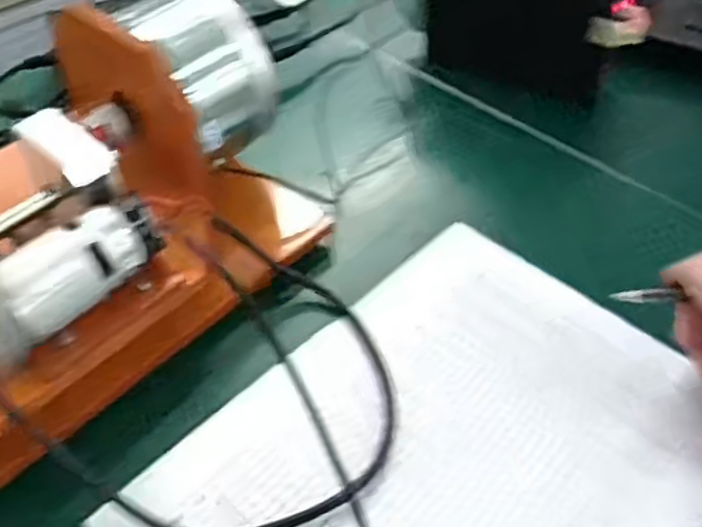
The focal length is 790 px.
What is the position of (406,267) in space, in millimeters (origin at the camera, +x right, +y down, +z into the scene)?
(35, 2, 510)

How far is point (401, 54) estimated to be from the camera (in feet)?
2.244

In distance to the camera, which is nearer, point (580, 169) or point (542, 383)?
point (542, 383)

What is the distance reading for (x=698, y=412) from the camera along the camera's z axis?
0.445m

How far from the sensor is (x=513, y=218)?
682 millimetres

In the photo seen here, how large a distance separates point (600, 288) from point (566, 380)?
0.216 metres

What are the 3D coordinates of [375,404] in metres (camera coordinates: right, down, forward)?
(0.013, 0.078, 0.448)

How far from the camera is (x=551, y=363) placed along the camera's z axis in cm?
46.0

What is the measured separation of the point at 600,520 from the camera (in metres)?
0.404

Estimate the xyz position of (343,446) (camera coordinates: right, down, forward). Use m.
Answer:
(-0.005, 0.099, 0.436)

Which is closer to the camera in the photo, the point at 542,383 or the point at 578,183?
the point at 542,383

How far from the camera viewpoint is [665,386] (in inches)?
18.01

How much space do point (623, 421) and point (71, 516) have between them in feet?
0.958

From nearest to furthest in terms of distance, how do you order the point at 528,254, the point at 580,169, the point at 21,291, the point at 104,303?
the point at 21,291 < the point at 104,303 < the point at 580,169 < the point at 528,254

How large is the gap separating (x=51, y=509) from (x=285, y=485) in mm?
119

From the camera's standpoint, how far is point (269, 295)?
494mm

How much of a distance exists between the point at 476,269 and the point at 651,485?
6.09 inches

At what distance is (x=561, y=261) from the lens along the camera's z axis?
2.186ft

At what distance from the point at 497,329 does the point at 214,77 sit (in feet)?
0.733

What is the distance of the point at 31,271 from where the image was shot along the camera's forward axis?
0.363 m

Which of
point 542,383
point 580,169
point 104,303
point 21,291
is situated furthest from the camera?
point 580,169

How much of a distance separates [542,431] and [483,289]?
9.7 cm

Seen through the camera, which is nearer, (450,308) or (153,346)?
(153,346)
